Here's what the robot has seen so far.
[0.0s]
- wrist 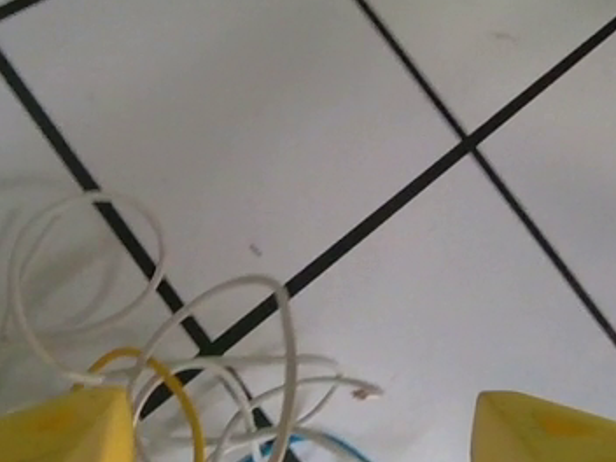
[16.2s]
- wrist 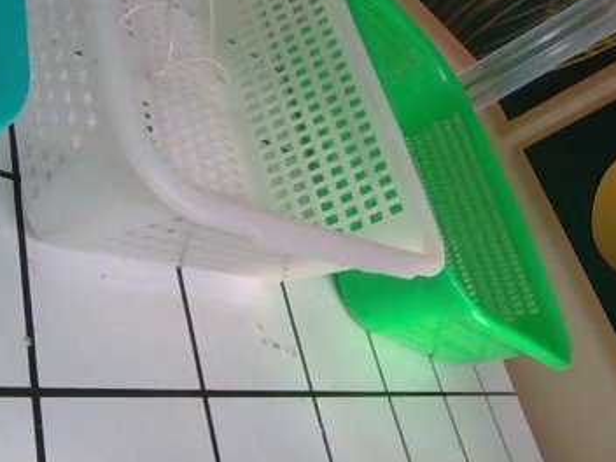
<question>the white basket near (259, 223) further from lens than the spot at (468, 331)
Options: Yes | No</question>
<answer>No</answer>
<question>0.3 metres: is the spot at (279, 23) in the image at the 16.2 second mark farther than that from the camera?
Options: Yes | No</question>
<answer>Yes</answer>
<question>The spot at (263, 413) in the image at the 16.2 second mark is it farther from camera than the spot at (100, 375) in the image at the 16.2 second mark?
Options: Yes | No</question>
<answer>Yes</answer>
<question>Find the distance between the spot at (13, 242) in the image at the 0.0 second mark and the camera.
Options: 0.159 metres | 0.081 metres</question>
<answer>0.159 metres</answer>
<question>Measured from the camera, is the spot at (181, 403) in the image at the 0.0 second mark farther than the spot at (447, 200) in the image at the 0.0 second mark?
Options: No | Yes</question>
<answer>No</answer>
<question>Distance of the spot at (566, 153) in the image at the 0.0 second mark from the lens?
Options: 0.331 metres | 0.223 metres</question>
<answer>0.223 metres</answer>
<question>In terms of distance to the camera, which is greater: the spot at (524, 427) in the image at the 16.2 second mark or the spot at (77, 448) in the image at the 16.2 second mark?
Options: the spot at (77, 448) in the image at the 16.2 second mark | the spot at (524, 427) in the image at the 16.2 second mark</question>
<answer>the spot at (524, 427) in the image at the 16.2 second mark</answer>
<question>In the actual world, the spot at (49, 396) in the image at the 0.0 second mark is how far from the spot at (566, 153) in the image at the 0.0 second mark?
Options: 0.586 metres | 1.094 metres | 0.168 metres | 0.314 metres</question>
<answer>0.168 metres</answer>
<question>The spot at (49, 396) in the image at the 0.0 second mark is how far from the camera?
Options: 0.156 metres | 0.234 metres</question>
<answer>0.156 metres</answer>
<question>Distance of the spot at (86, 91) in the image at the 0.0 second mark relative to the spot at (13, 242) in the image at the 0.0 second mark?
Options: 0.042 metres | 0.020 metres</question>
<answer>0.042 metres</answer>
